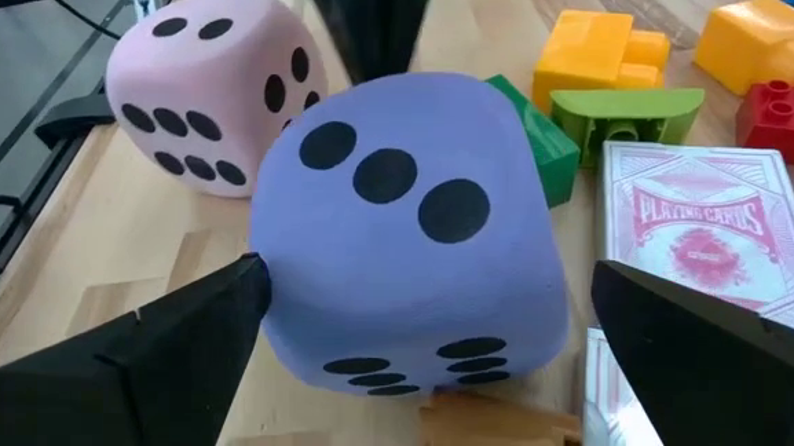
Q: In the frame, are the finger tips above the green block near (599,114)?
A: No.
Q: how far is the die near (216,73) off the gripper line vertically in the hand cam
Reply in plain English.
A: Looks like 4.0 cm up.
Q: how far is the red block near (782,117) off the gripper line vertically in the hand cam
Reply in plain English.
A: Looks like 2.2 cm up.
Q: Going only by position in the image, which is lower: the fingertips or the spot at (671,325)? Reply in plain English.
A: In the image, the spot at (671,325) appears lower than the fingertips.
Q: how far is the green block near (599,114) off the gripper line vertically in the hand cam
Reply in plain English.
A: Looks like 2.2 cm up.
